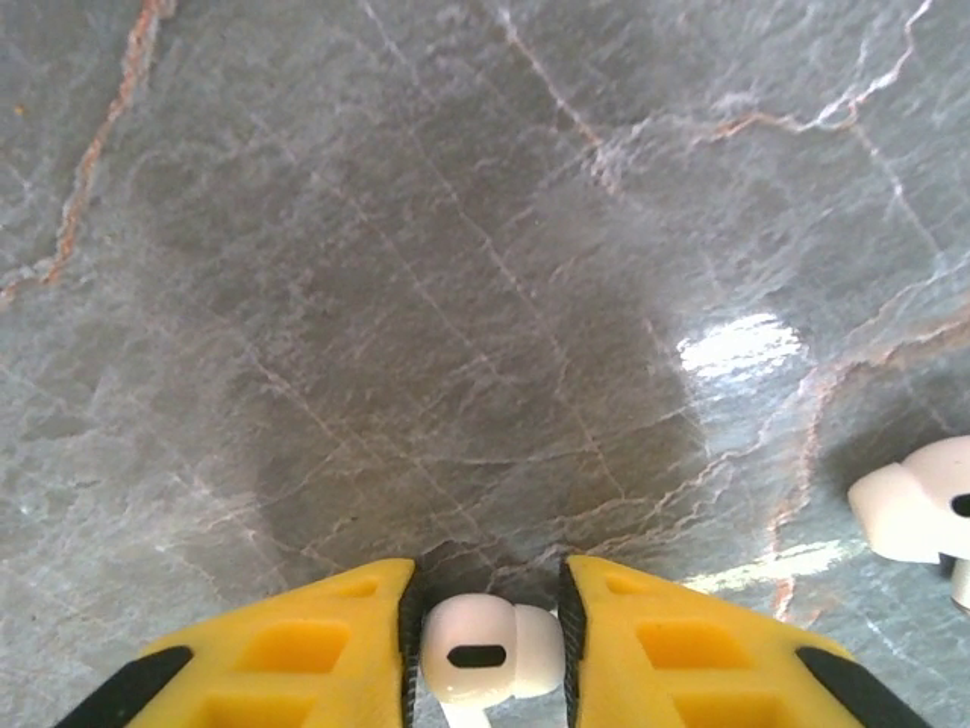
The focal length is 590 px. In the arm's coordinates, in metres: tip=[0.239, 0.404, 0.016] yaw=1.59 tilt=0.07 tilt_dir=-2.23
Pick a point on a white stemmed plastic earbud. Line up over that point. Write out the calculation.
White stemmed plastic earbud: at (490, 651)
Going straight down, the gripper lands at: (493, 582)
Gap right in the picture: about 0.000 m
Gap up in the picture: about -0.007 m
Picture right, in the arm's axes = (cos(yaw), sin(yaw)) = (cos(1.59), sin(1.59)) = (-0.019, 1.000)
Picture up, in the arm's axes = (-sin(yaw), cos(yaw)) = (-1.000, -0.019)
Move = gap right * picture right + gap up * picture up = 0.000 * (-0.019, 1.000) + (-0.007) * (-1.000, -0.019) = (0.007, 0.000) m
Goal = tip + move = (0.239, 0.404) + (0.007, 0.000) = (0.246, 0.404) m
Distance to move = sqrt(0.007^2 + 0.000^2) = 0.007 m
Lined up already (within 0.02 m)? 0.007 < 0.02, so yes
